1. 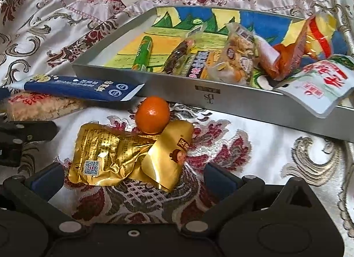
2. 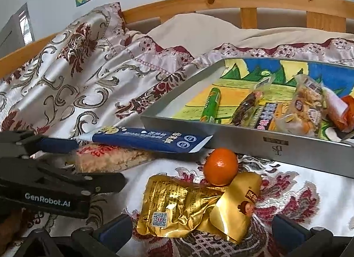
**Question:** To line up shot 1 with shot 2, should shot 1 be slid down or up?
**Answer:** down

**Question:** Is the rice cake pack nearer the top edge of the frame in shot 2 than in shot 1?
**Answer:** no

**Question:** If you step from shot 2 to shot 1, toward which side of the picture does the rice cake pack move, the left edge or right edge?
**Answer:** left edge

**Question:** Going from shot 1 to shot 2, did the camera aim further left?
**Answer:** yes

